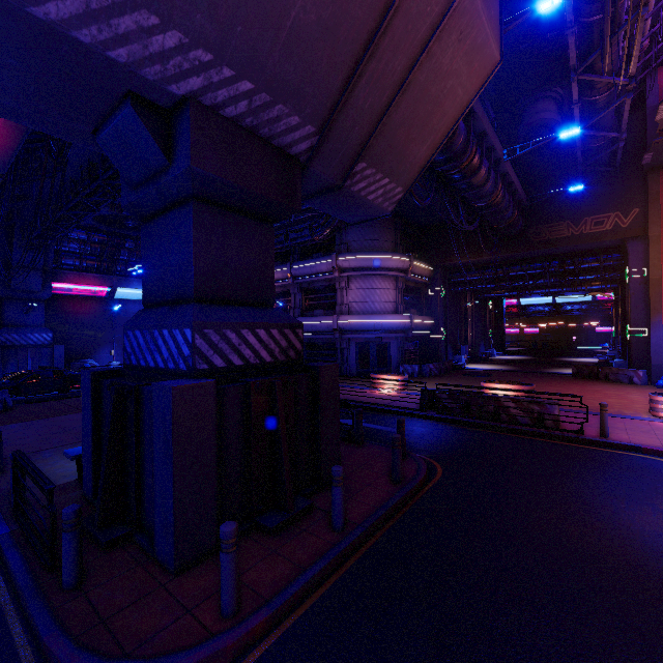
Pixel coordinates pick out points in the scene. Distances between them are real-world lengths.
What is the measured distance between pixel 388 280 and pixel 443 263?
6652 mm

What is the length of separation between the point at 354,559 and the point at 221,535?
242 cm

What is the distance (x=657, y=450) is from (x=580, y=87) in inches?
623

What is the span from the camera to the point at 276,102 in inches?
254

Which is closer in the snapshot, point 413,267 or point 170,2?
point 170,2

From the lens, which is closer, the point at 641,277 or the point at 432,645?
the point at 432,645

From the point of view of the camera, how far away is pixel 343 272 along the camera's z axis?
25.1 meters

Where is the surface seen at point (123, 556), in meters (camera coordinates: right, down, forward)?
(-3.23, 3.50, 5.15)

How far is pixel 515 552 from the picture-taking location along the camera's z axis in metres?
5.39

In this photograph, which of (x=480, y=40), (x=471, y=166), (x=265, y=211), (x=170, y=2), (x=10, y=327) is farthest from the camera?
(x=10, y=327)

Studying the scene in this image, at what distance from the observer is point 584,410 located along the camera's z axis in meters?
13.8

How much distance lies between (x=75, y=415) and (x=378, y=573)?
15.0 meters

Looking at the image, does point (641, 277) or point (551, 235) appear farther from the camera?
point (551, 235)

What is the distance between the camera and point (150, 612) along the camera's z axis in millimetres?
4105

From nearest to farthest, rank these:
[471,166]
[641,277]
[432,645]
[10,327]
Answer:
[432,645] → [471,166] → [641,277] → [10,327]

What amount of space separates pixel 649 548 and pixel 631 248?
76.7 feet

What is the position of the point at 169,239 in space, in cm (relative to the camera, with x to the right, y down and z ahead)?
(-320, -181, 654)

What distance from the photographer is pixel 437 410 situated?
44.7 ft

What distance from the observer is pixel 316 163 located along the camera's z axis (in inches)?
316

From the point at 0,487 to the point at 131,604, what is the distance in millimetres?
6043

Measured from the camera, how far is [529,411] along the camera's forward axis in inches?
457

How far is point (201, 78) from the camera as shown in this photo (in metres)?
5.50

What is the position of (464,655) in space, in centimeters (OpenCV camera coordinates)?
(149, 362, 371)
